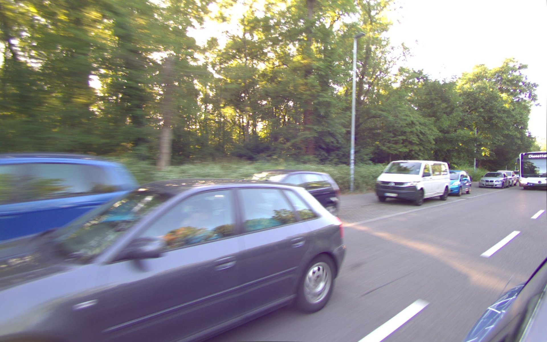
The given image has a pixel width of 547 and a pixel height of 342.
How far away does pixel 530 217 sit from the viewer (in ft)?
28.9

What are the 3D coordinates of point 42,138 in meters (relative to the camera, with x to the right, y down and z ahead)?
(-7.91, -0.96, 9.83)

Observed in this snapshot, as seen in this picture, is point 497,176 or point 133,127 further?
point 497,176

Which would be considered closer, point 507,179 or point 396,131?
point 396,131

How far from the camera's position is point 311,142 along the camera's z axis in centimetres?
1857

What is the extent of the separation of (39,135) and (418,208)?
14015mm

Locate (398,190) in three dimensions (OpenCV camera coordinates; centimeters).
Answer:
(548, 93, 1202)

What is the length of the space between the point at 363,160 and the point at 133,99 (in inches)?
676

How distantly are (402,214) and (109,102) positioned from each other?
13.2 metres

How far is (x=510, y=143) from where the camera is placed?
41.9m

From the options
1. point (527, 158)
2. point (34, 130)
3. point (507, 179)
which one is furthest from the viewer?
point (507, 179)

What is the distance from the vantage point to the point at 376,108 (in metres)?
24.5

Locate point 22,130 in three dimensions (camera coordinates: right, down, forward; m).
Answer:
(-8.67, -1.25, 9.90)

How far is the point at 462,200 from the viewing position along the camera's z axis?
1386cm

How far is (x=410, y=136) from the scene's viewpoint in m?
22.2

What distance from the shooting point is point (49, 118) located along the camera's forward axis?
1080 cm

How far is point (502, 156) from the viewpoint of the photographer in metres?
48.0

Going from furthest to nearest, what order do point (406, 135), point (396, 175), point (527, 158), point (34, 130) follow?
1. point (527, 158)
2. point (406, 135)
3. point (396, 175)
4. point (34, 130)

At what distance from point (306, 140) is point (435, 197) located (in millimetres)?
7877

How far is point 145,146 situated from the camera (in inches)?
504

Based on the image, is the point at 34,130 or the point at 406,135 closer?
the point at 34,130

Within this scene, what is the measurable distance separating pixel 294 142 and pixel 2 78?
47.3 ft

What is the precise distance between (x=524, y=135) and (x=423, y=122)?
3023 cm
